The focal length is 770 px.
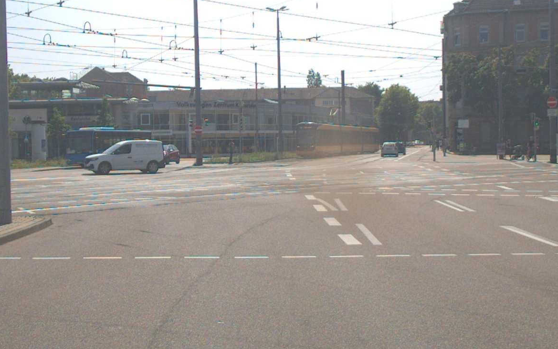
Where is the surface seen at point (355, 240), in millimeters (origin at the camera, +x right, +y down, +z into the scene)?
(1277, 1045, 12956)

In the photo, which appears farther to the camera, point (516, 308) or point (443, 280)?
point (443, 280)

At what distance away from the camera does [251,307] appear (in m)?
7.44

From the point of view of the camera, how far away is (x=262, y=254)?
11371mm

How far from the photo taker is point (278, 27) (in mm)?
76564

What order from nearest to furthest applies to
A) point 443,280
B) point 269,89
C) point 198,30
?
point 443,280
point 198,30
point 269,89

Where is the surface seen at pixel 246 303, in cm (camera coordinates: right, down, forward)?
(-33, 122, 773)

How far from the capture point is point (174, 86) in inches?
2184

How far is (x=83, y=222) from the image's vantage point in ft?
50.9

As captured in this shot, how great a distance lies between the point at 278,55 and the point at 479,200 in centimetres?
5712

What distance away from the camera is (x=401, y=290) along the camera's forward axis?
335 inches

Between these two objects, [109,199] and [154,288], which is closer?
[154,288]

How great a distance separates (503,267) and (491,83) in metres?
72.6

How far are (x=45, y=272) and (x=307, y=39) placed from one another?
2348 centimetres

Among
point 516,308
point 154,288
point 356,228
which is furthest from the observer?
point 356,228

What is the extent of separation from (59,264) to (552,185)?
21211 millimetres

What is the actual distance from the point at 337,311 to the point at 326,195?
14.7 m

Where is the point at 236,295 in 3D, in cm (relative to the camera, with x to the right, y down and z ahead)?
(-45, 121, 809)

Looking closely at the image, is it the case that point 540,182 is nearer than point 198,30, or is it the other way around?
point 540,182

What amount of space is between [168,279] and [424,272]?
321 cm

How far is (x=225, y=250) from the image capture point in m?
11.6

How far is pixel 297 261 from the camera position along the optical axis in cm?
1044

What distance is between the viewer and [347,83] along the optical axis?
56473 millimetres
